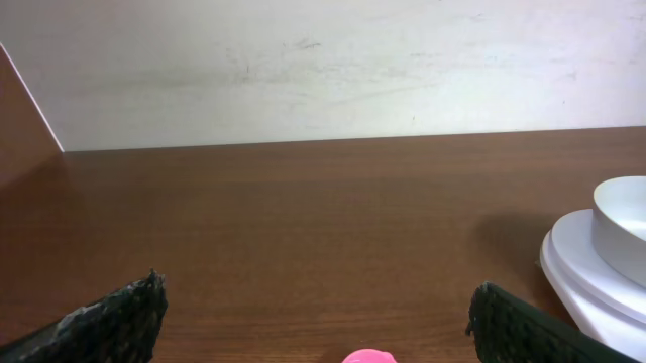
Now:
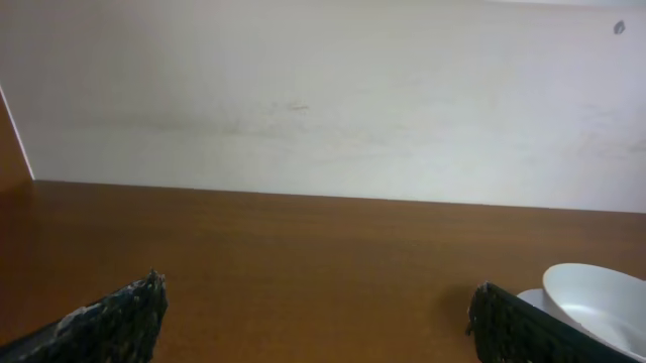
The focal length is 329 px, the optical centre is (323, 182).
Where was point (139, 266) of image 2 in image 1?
[169, 221]
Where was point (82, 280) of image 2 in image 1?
[117, 238]
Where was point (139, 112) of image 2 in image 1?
[148, 71]
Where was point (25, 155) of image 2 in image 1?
[50, 129]
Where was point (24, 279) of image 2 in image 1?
[67, 241]
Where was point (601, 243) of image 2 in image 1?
out of view
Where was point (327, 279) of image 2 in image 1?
[356, 218]
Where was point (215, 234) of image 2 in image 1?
[239, 185]
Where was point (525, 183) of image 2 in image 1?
[567, 101]
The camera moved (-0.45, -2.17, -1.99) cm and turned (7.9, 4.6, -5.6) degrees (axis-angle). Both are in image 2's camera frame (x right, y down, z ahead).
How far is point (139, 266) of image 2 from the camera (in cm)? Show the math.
In image 1: (169, 221)
Lens distortion: small
Corrected for the turn = (169, 221) rotated by (-7.9, -4.6, 5.6) degrees = (126, 253)
Disparity in x = 126 − 139 = -13 px
Pixels from centre = 126 − 323 = -197 px
Depth = (focal length × move right − pixels from centre × move ahead) ÷ disparity = (329 × (-0.45) − (-197) × (-1.99)) ÷ (-13) = (-148.05 − 392.03) ÷ (-13) = -540.08 ÷ (-13) = 41.5 cm
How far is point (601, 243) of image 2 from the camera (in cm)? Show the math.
In image 1: out of view, so can't triangulate
Depth ≈ 53.8 cm
